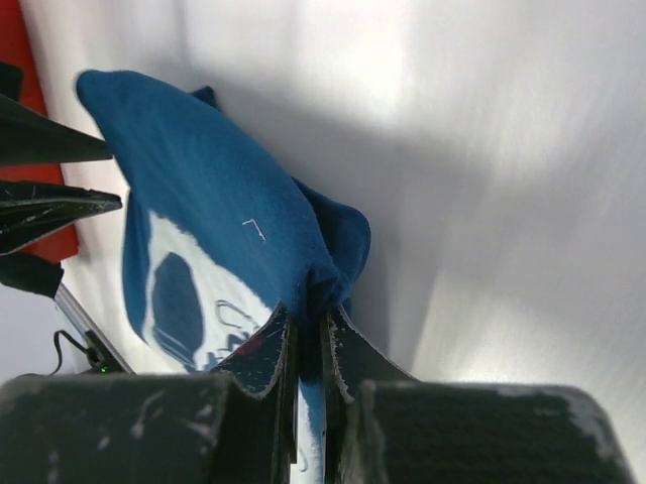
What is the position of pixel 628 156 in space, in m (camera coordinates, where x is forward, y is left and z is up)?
(0.101, -0.079, 0.023)

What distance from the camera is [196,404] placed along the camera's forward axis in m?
0.03

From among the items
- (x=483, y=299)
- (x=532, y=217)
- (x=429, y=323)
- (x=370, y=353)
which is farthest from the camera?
(x=429, y=323)

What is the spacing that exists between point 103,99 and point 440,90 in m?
0.19

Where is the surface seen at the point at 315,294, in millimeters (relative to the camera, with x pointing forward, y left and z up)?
(125, 2, -16)

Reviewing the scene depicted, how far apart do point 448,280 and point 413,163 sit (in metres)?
0.05

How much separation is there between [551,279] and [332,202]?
0.275 ft

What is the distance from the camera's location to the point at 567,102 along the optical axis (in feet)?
0.35

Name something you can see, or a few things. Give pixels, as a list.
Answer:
- navy t-shirt (222, 217)

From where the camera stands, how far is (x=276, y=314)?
115mm

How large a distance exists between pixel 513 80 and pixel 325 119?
0.249 ft

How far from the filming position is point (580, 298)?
11.9 centimetres

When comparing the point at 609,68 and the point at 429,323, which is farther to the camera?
the point at 429,323

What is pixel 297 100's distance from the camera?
0.17 meters

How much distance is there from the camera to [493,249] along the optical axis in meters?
0.13

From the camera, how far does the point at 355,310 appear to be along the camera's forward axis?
0.623ft

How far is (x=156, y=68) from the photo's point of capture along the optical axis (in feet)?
0.81

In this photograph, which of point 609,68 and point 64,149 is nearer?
point 609,68
